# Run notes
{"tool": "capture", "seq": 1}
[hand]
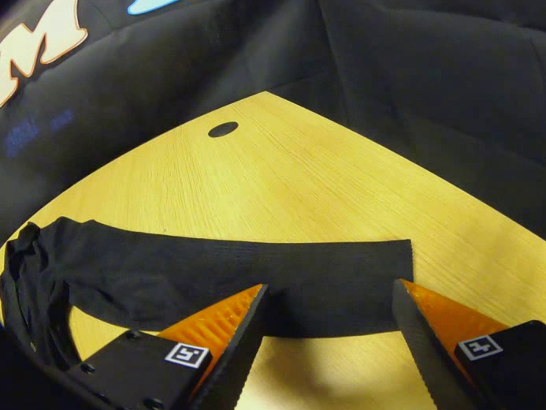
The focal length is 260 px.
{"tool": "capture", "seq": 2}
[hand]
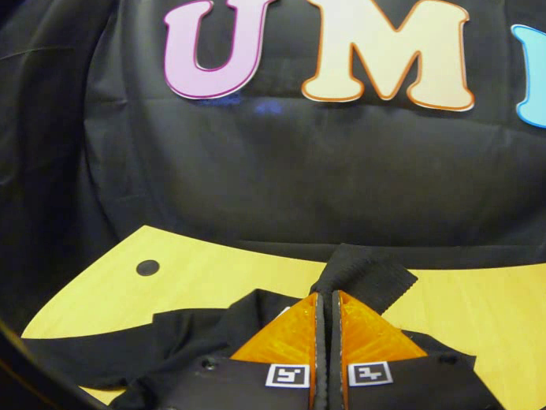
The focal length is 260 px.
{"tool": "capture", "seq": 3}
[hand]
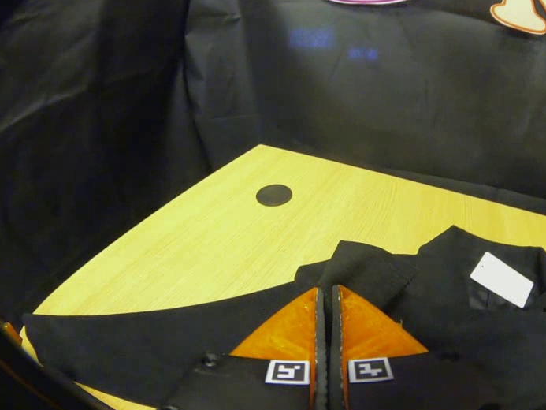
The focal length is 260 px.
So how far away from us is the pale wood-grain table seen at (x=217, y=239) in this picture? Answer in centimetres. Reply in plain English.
Maybe 29.2 centimetres.

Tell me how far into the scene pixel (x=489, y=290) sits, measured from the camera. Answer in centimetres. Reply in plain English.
Around 18.2 centimetres.

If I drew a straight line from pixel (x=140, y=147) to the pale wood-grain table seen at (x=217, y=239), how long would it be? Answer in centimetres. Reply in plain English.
It's about 56.1 centimetres.

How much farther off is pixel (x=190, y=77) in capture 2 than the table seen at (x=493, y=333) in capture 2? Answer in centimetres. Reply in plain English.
About 26.6 centimetres.

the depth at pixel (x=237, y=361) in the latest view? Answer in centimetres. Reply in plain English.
Around 7.2 centimetres.

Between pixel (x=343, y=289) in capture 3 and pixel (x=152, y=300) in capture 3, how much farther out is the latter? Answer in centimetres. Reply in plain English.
About 8.8 centimetres further away.

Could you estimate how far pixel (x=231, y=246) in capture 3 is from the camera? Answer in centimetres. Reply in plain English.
Roughly 28.2 centimetres.

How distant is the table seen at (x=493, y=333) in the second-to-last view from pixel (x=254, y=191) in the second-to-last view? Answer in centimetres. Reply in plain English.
I'd say 56.5 centimetres.

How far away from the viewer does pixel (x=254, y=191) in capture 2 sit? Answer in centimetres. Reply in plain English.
Close to 57.9 centimetres.

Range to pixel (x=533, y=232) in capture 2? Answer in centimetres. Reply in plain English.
Roughly 42.9 centimetres from the viewpoint.

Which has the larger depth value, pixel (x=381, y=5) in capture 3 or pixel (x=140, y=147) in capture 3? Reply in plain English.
I'd go with pixel (x=140, y=147) in capture 3.

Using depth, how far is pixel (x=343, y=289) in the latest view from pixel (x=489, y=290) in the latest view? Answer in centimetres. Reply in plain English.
About 18.9 centimetres apart.

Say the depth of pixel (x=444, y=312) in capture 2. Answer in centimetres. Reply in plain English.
That's 31.5 centimetres.

